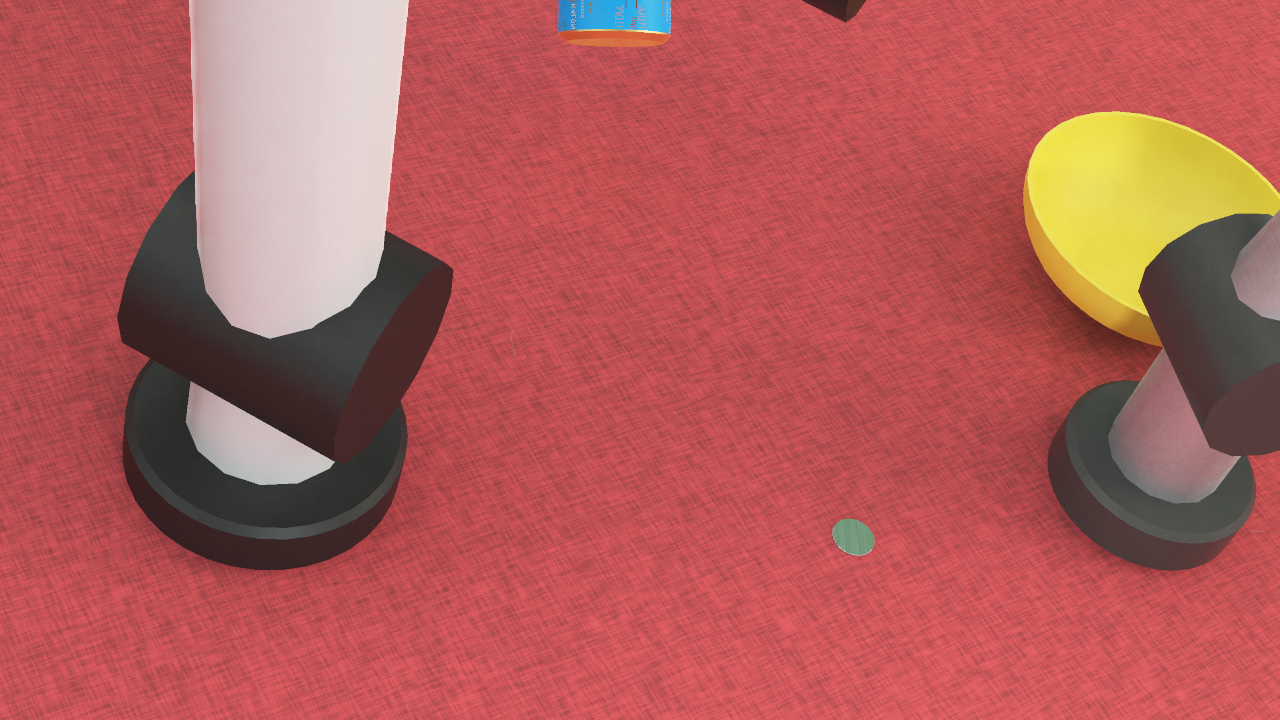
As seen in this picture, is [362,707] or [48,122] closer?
[362,707]

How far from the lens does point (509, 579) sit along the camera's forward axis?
1055mm

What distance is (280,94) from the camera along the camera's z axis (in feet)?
2.546

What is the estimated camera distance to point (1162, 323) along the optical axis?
1.098 meters

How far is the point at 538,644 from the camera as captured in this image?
1.034 m

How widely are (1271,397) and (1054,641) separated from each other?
0.176 m

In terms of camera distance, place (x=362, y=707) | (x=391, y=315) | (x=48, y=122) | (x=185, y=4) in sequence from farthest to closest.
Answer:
(x=185, y=4) > (x=48, y=122) > (x=362, y=707) > (x=391, y=315)

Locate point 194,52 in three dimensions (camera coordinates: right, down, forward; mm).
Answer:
(-173, -119, 801)

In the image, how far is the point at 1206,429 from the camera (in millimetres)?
1068

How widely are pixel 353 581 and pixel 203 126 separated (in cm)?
29.4

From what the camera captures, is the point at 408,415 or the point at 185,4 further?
the point at 185,4

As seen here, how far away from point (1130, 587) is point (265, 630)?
47.9cm

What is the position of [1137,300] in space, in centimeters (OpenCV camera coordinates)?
(31.3, -3.7, 129.8)

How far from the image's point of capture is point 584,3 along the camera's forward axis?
1.183m

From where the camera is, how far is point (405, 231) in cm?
119.1

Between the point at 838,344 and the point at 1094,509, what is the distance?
178 millimetres

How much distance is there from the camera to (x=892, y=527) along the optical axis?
113.8cm
